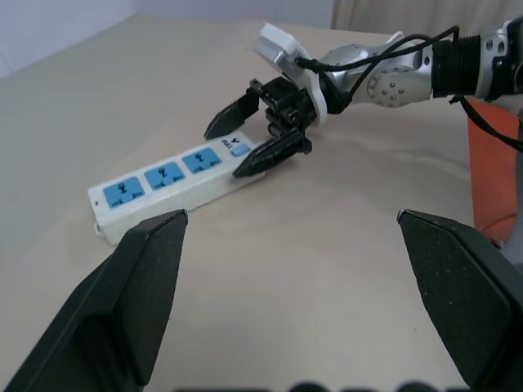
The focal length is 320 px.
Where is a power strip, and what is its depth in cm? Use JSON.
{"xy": [191, 179], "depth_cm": 32.9}
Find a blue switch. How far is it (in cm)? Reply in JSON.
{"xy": [240, 150], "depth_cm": 35.4}
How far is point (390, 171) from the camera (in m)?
0.366
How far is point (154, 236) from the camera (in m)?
0.078
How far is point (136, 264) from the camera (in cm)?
6.7
